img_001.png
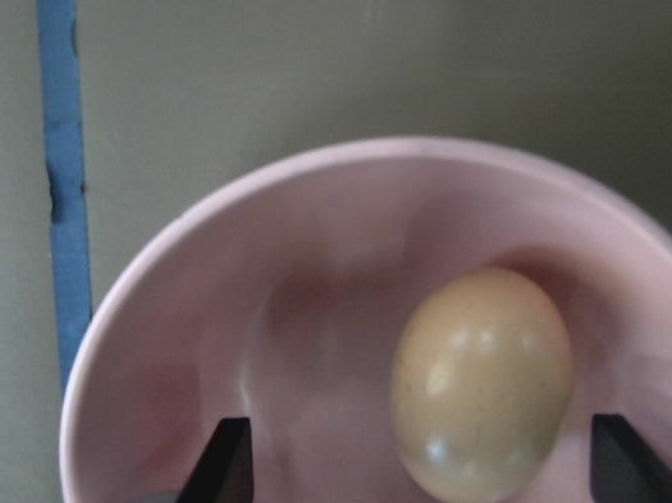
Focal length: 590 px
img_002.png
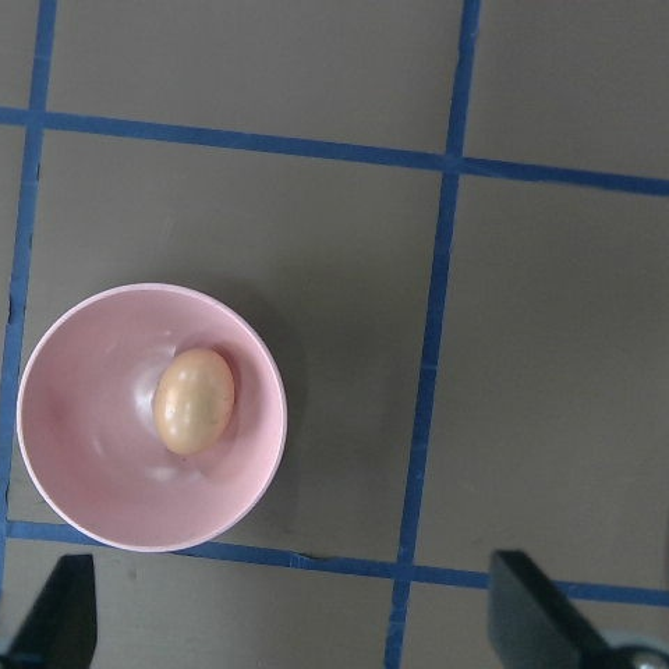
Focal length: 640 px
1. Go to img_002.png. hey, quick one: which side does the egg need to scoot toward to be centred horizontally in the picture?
Right
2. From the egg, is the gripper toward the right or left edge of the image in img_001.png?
Left
